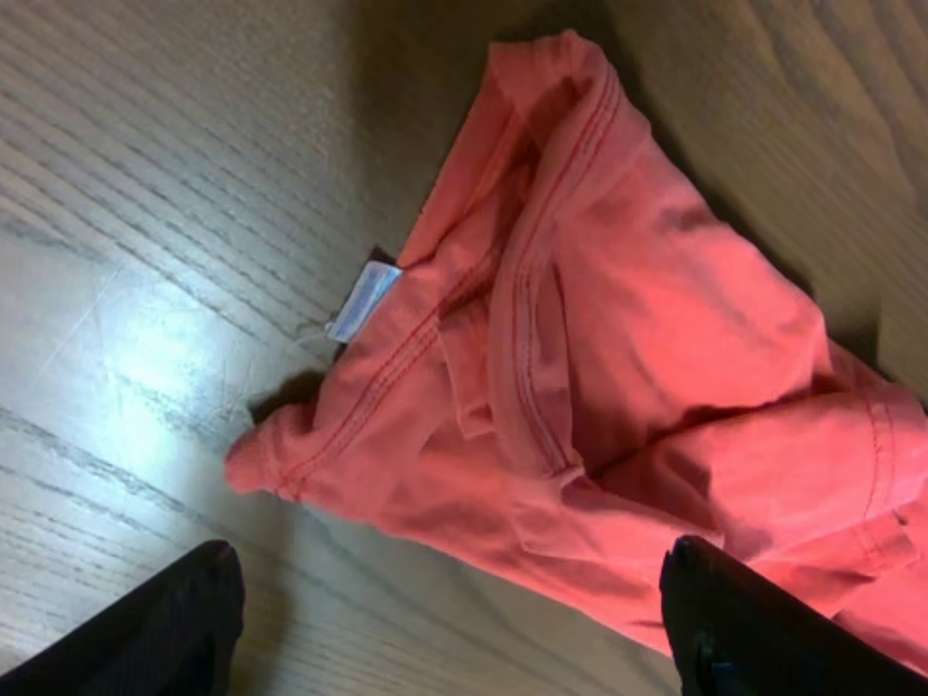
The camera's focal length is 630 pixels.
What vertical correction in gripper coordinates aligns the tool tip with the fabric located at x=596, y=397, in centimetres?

Move the gripper 5.2 cm down.

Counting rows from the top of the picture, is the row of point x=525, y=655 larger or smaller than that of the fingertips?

The row number is larger for point x=525, y=655.

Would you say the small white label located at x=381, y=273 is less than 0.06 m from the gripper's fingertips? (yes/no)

no

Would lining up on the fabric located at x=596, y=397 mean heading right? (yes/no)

yes

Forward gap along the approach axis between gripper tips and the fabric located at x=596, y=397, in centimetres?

That'd be 14.0 cm.

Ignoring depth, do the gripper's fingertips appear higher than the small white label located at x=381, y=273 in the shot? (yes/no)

No.

